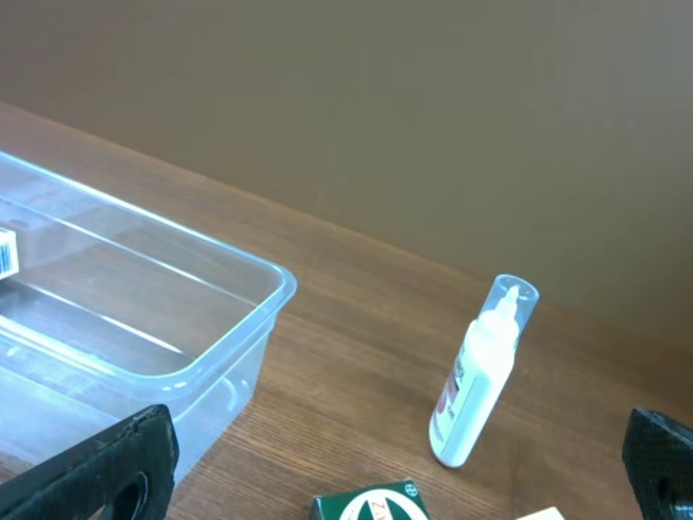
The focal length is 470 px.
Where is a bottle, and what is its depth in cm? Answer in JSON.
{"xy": [482, 367], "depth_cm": 29.6}
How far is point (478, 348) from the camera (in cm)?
30.1
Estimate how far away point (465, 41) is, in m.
0.517
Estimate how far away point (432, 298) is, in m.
0.546
